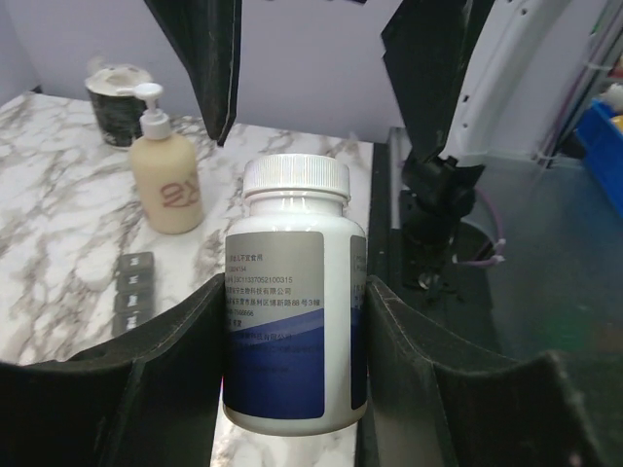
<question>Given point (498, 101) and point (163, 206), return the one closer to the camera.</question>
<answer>That's point (498, 101).</answer>
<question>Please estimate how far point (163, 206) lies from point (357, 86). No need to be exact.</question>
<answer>I get 44 centimeters.</answer>
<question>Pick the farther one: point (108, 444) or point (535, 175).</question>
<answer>Probably point (535, 175).</answer>
